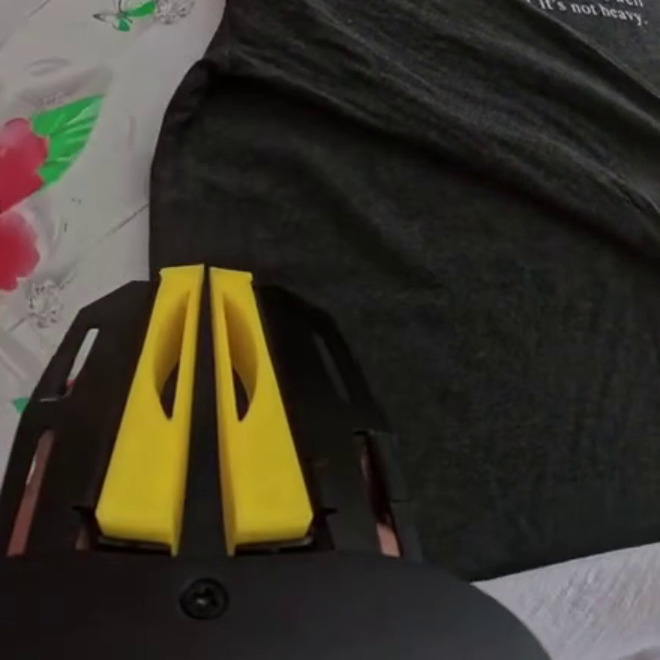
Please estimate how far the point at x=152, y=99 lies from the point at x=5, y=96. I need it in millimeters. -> About 140 millimeters.
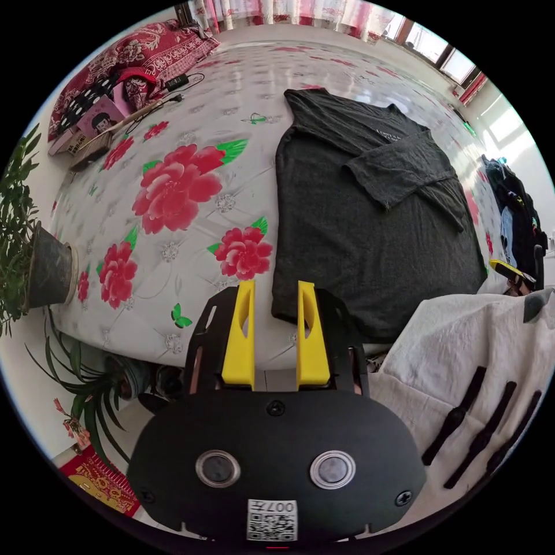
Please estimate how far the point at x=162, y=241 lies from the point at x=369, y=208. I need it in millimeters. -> About 346 millimeters.
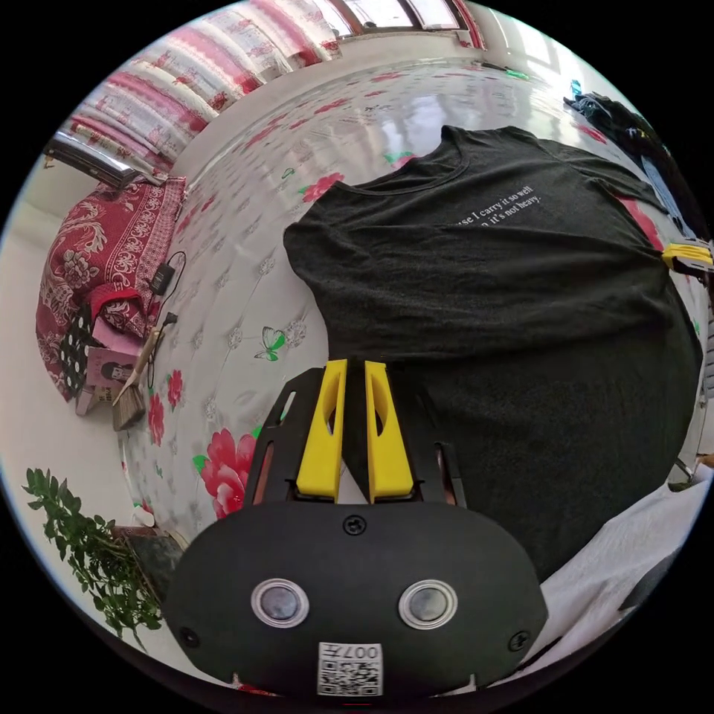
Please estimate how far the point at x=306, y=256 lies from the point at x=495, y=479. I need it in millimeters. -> About 306 millimeters.
